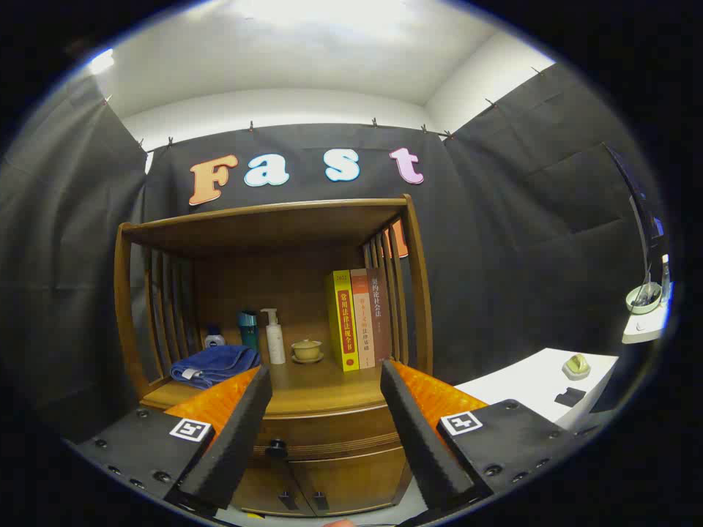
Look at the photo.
Input: Can you estimate how far the countertop at (318, 391) is from pixel (304, 200)?
Output: 95.7 centimeters
Input: What's the depth to the countertop at (318, 391)?
Output: 39.3 centimeters
Input: Does the camera see pixel (173, 282) from a shorter distance than pixel (458, 296)? True or false?
Output: true
Input: How far off is pixel (387, 123) from whoever took this picture?
Output: 159.0 centimeters
Input: From the camera's viewpoint, is pixel (271, 217) closer in than pixel (304, 200)? True or false?
Output: true
Input: How far from the camera would you say pixel (263, 293) is?
Output: 64.6 centimeters
